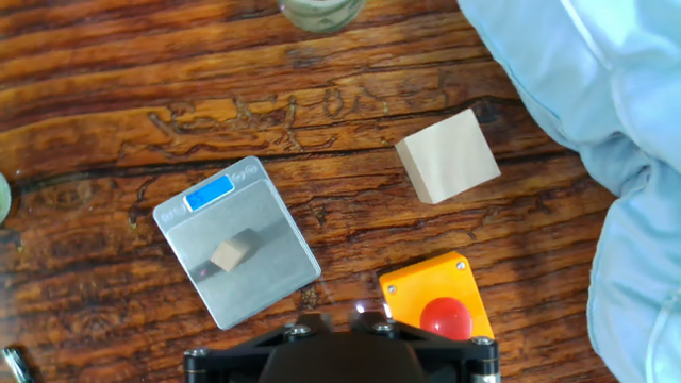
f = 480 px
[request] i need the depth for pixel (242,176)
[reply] 16.6 in
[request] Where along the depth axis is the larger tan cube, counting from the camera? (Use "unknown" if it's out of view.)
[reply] 14.8 in
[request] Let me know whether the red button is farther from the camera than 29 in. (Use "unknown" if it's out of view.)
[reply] No
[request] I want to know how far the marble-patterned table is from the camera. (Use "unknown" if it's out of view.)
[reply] unknown
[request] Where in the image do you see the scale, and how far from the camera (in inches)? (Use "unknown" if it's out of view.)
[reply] (259,279), 16.7 in
